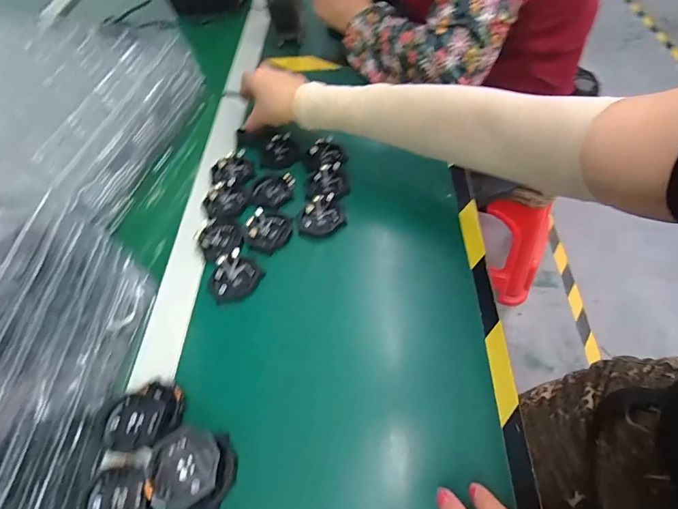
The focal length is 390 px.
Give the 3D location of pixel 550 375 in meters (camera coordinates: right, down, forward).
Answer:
(0.592, 0.336, 1.021)

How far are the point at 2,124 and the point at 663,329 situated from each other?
4.910 ft

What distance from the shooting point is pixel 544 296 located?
1.199 metres

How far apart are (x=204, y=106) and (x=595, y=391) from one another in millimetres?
671

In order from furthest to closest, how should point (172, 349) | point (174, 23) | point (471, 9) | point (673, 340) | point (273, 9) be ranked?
point (673, 340)
point (174, 23)
point (273, 9)
point (471, 9)
point (172, 349)

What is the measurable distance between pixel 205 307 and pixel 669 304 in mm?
1272

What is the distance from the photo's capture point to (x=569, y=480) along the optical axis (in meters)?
0.415

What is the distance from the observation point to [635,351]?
3.426 ft

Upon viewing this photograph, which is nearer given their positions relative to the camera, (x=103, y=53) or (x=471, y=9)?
(x=471, y=9)

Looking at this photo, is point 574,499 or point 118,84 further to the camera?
point 118,84

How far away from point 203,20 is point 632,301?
4.461ft

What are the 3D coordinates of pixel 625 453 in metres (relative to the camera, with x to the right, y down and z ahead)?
(0.288, 0.200, 0.360)

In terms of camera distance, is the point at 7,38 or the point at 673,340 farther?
the point at 673,340

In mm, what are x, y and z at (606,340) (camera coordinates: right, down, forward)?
(798, 256, 1072)

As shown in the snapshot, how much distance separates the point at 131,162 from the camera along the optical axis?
50.0cm

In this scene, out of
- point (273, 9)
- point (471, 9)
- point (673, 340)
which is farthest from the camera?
point (673, 340)

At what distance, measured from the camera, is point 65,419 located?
0.325 metres

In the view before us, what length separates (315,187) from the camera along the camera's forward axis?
48.0 cm

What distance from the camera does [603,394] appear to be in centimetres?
43.1

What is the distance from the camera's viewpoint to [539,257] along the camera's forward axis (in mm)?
1079

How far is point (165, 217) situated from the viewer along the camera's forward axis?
1.862ft

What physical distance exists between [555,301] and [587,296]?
96 mm

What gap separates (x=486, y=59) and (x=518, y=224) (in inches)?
21.66
